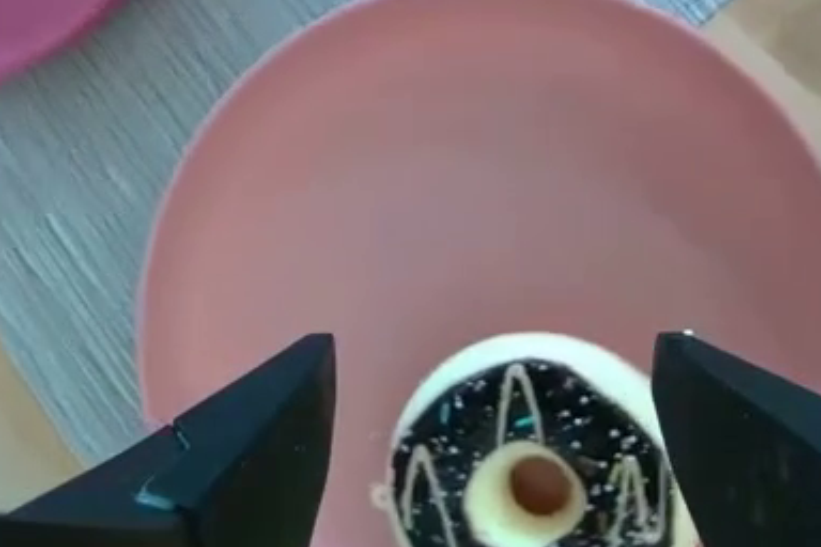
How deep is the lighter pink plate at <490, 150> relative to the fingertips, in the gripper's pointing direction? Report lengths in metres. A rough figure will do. Around 0.11 metres.
